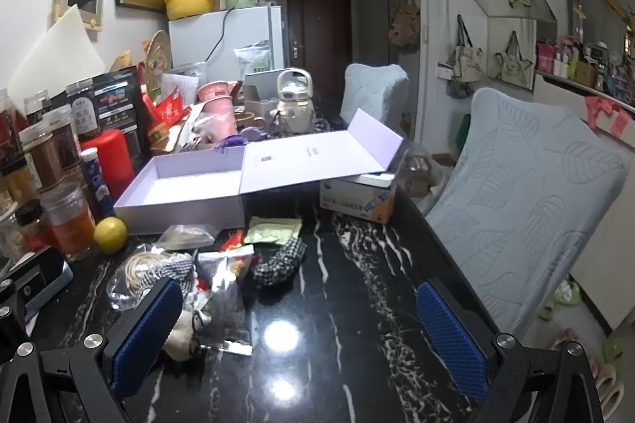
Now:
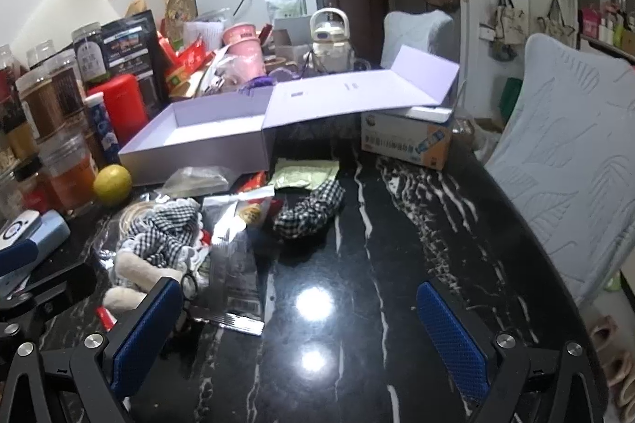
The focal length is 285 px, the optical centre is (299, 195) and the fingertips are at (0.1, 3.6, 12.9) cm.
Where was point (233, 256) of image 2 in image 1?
[228, 300]
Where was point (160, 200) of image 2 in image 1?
[155, 251]
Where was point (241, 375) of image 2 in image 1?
[239, 384]
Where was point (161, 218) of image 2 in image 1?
[168, 270]
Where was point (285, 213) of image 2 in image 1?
[262, 266]
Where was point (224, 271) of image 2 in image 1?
[222, 311]
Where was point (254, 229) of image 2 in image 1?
[241, 279]
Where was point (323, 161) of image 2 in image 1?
[288, 219]
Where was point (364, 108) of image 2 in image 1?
[322, 177]
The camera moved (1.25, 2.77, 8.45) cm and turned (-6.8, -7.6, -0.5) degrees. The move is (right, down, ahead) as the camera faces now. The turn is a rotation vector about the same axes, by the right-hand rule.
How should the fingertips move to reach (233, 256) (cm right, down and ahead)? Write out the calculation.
Same point in image 1: (228, 300)
Lens distortion: too large to triangulate
Depth by eye ≈ 19.9 cm
Right of the camera ≈ -4.8 cm
Down from the camera ≈ 4.4 cm
Offset = (right, down, depth) - fingertips = (-4.8, 4.4, 19.9) - (0.1, 3.6, 12.9) = (-4.9, 0.8, 7.0) cm
Would closing now pinch that exact spot? no
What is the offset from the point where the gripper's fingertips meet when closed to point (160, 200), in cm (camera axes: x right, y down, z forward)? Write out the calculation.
Same point in image 1: (155, 251)
Lens distortion: too large to triangulate
Depth by eye ≈ 31.2 cm
Right of the camera ≈ -16.7 cm
Down from the camera ≈ 0.6 cm
Offset = (right, down, depth) - fingertips = (-16.7, 0.6, 31.2) - (0.1, 3.6, 12.9) = (-16.8, -3.0, 18.3) cm
Would closing now pinch that exact spot? no
